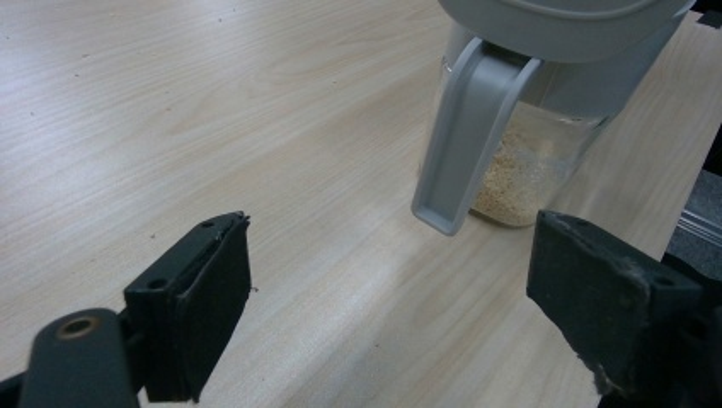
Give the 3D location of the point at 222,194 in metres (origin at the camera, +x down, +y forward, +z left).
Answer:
(-0.004, 0.183, 0.068)

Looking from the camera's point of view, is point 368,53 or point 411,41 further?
point 411,41

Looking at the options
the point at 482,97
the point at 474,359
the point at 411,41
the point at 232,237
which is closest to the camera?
the point at 232,237

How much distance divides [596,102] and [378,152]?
0.369 feet

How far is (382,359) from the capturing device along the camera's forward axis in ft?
0.450

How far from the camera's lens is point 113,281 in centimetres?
14.8

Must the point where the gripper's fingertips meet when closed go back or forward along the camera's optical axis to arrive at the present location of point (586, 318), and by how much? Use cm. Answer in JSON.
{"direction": "back", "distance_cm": 3.7}

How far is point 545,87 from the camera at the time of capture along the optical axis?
0.417ft

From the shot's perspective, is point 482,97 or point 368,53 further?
point 368,53

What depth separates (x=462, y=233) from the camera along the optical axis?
17.9cm

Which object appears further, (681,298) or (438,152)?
(438,152)

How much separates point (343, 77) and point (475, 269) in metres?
0.173

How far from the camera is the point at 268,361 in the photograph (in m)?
0.133

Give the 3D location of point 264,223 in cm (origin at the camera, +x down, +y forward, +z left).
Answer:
(1.0, 17.4, 4.4)

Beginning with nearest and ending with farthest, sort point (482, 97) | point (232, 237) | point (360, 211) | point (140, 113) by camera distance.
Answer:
point (232, 237), point (482, 97), point (360, 211), point (140, 113)

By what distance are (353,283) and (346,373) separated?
37 millimetres

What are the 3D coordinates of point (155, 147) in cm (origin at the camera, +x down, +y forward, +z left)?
(-3.1, 20.3, 11.2)

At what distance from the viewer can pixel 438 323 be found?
0.485ft

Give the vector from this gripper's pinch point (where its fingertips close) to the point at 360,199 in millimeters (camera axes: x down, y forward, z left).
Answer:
(-8, 76, 10)

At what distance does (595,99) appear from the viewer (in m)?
0.128

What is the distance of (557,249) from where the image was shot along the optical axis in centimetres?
8.5

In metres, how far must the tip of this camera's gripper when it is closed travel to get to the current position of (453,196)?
0.040

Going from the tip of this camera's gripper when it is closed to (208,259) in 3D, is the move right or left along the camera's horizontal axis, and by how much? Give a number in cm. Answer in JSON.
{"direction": "left", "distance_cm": 4.1}

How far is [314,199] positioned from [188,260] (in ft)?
0.385

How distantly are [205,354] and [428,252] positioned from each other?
11.8 cm

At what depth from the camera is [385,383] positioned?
0.132 m

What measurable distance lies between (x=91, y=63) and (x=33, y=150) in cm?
9.7
